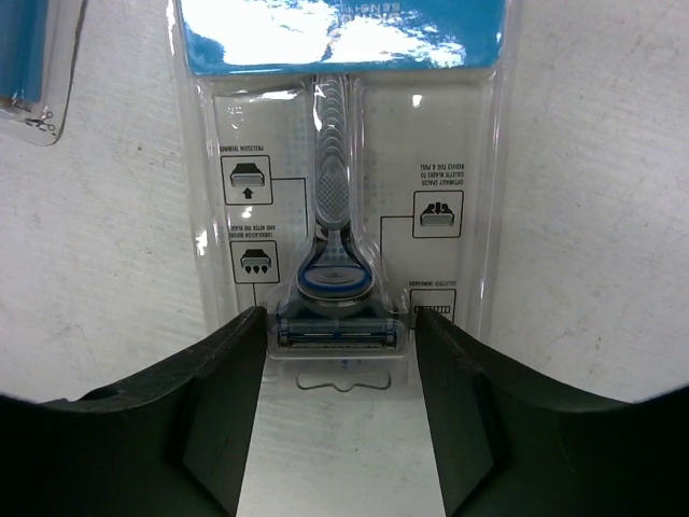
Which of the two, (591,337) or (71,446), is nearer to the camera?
(71,446)

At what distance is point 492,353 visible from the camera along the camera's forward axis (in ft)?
0.32

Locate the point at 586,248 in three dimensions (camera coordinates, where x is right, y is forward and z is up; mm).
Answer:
(83, 143, 3)

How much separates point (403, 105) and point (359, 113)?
0.01 metres

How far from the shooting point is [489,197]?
5.45 inches

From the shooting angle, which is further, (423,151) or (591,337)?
(591,337)

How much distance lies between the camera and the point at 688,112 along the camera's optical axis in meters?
0.13

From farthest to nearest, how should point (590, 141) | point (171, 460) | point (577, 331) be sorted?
point (577, 331), point (590, 141), point (171, 460)

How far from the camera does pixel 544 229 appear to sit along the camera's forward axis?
141 mm

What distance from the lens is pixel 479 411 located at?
0.250 ft

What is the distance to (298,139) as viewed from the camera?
13.4 cm

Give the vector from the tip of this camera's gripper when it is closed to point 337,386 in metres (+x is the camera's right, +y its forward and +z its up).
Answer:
(0.001, 0.015, -0.031)

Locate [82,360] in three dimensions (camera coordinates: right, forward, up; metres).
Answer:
(-0.102, 0.164, -0.040)

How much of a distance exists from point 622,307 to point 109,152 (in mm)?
184

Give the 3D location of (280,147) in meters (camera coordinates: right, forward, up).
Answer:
(-0.020, 0.135, 0.035)

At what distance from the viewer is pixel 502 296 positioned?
15.0 cm

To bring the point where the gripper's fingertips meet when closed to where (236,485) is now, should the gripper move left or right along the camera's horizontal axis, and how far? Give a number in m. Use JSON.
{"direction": "left", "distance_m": 0.024}

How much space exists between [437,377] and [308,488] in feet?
0.35

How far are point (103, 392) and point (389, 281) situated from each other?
9.6 cm

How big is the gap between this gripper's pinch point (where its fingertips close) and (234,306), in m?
0.04

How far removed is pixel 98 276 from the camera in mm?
152

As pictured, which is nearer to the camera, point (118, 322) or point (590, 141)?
point (590, 141)

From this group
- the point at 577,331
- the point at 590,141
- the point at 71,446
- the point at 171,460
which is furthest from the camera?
the point at 577,331

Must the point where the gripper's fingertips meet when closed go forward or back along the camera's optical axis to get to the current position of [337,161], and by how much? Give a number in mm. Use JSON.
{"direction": "back", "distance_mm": 20}

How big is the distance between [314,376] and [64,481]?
117mm

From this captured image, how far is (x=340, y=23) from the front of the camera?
0.11 metres

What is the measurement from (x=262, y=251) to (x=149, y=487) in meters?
0.09
